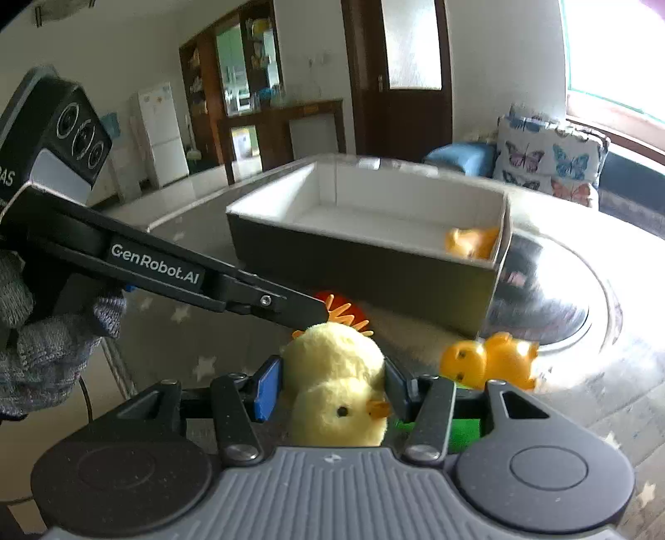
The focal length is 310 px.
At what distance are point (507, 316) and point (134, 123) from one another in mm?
4508

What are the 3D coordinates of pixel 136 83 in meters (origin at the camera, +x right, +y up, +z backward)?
(-2.626, 2.753, -2.813)

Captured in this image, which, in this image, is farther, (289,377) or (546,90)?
(546,90)

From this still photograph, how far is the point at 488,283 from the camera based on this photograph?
210 mm

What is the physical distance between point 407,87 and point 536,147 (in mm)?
1360

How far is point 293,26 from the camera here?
79.78 inches

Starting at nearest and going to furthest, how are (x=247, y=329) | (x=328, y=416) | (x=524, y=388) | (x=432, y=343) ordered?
(x=328, y=416)
(x=524, y=388)
(x=432, y=343)
(x=247, y=329)

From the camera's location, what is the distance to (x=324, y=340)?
0.397 feet

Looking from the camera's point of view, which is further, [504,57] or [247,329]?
[504,57]

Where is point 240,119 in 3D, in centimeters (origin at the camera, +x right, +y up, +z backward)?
(-74.4, 135.6, -213.4)

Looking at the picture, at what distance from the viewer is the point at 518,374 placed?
172 millimetres

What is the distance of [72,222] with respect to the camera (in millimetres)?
66

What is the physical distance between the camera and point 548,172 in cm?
118.8

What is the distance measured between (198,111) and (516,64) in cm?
395.7

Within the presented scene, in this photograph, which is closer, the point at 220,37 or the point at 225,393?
the point at 225,393

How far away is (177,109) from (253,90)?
4.859 feet

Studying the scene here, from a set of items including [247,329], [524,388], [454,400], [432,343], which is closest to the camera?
[454,400]

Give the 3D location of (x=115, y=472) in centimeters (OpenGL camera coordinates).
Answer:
(-4.3, -3.6, -4.1)

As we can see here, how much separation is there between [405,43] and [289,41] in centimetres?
107.2

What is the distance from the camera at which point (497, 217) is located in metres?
0.341

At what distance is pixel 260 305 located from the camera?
0.407 ft

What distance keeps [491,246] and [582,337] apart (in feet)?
0.431

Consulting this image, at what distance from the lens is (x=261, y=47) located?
2.481m
